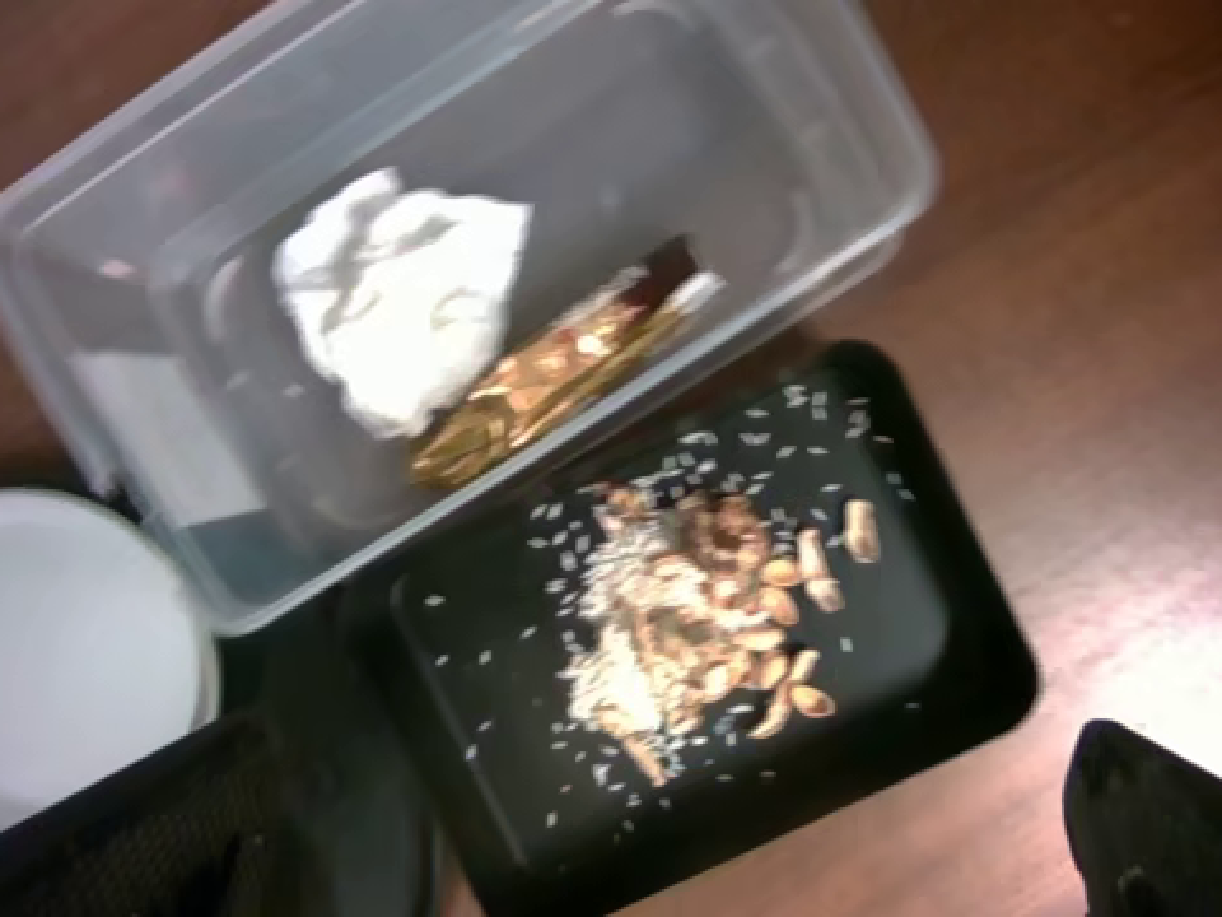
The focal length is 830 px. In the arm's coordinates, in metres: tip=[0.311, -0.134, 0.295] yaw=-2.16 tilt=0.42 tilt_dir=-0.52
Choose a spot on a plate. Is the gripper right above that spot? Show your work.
Plate: pixel (39, 653)
Spot straight below the gripper: (688, 528)
Offset right in the image ~ -0.322 m
Offset up in the image ~ -0.066 m
Image right, in the arm's axes = (cos(yaw), sin(yaw)) = (cos(-2.16), sin(-2.16)) = (-0.556, -0.831)
Image up, in the arm's axes = (-sin(yaw), cos(yaw)) = (0.831, -0.556)
Move = offset right * image right + offset up * image up = -0.322 * (-0.556, -0.831) + (-0.066) * (0.831, -0.556) = (0.124, 0.304) m
Goal = tip + move = (0.311, -0.134) + (0.124, 0.304) = (0.435, 0.170) m
Length of the move = sqrt(0.124**2 + 0.304**2) = 0.328 m
Lined up (within 0.02 m)? 0.328 >= 0.02, so no
